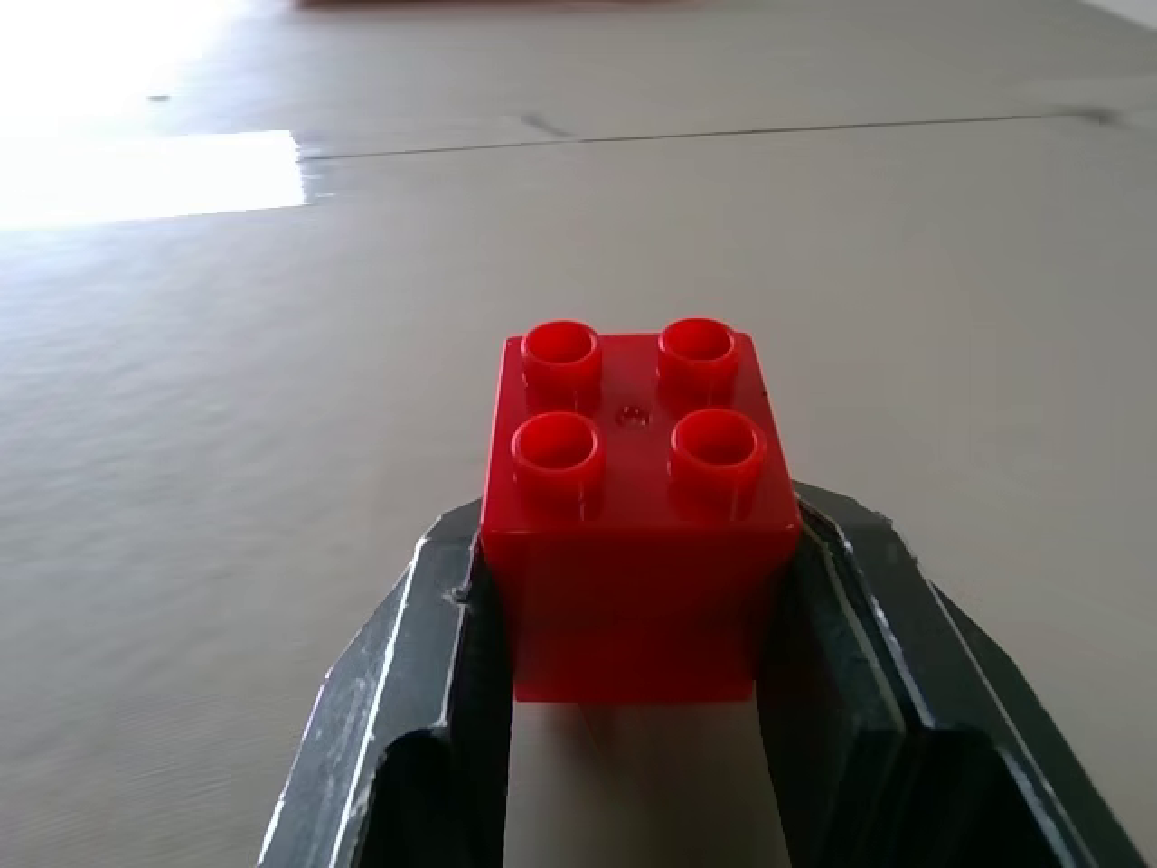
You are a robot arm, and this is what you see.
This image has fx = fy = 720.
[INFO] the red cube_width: 3.1 cm
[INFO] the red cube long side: 4.6 cm
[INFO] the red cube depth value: 7.2 cm
